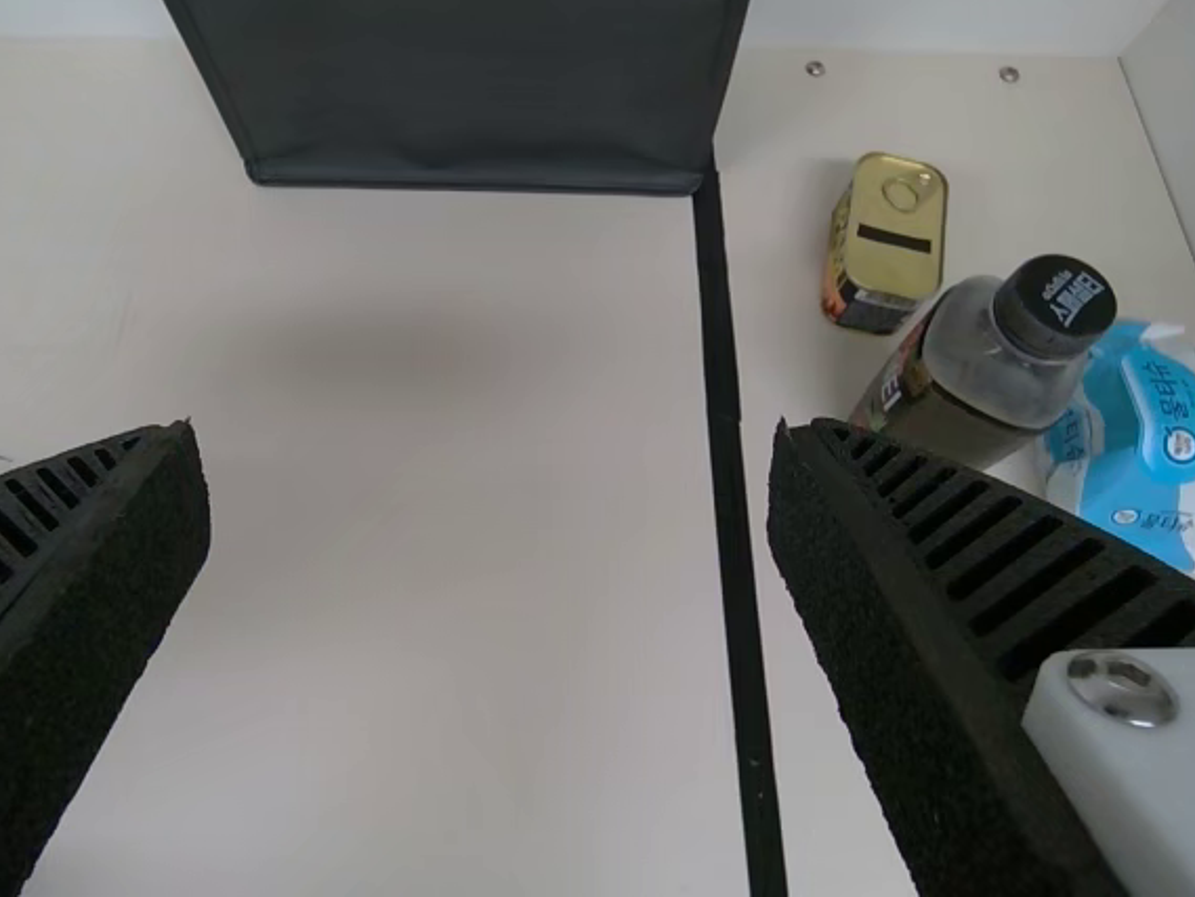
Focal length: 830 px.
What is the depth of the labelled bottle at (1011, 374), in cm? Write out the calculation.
Actual size ≈ 6.6 cm
Edge pixels: (931, 314), (1062, 412)
Apparent size = √((1062 - 931)² + (412 - 314)²) = 164 px
Depth = focal length × actual size / apparent size = 830 × 6.6 / 164 = 33.4 cm
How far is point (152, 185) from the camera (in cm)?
53.3
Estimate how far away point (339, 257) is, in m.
0.513
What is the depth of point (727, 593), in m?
0.432
